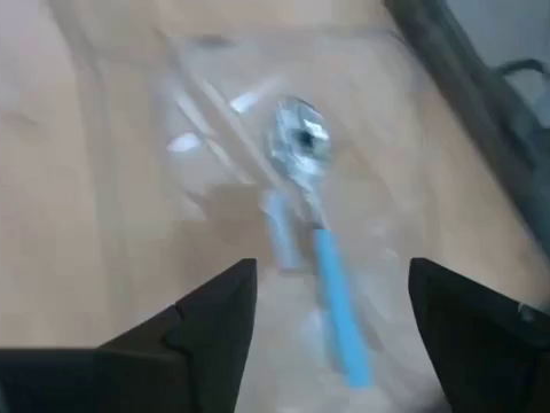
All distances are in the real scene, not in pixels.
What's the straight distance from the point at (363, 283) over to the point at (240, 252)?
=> In the real scene, the point at (363, 283) and the point at (240, 252) are separated by 2.8 inches, point to point.
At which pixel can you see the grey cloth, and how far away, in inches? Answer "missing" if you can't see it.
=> missing
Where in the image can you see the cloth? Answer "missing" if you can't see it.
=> missing
